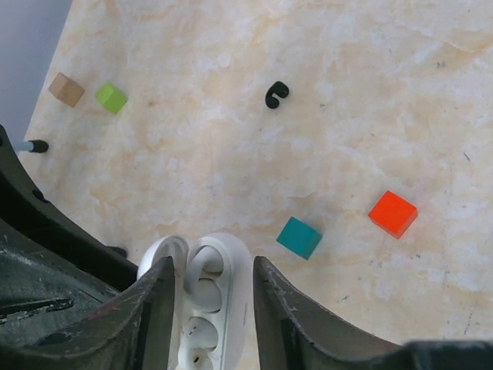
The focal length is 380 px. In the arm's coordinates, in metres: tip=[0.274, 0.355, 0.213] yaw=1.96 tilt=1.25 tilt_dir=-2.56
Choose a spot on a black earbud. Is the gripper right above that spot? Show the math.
Black earbud: pixel (279, 89)
Spot straight below the gripper: (216, 266)
Error right in the image ≈ -0.029 m (measured parallel to the ground, though from here the point appears right of the landing spot)
Error up in the image ≈ 0.206 m
Image right, in the arm's axes = (cos(yaw), sin(yaw)) = (cos(1.96), sin(1.96)) = (-0.379, 0.925)
Image up, in the arm's axes = (-sin(yaw), cos(yaw)) = (-0.925, -0.379)
Move = error right · image right + error up · image up = -0.029 · (-0.379, 0.925) + 0.206 · (-0.925, -0.379) = (-0.180, -0.105) m
Goal = tip + move = (0.274, 0.355) + (-0.180, -0.105) = (0.094, 0.250) m
Distance to move = √((-0.180)² + (-0.105)²) = 0.208 m
Lined up (within 0.02 m)? 0.208 ≥ 0.02, so no
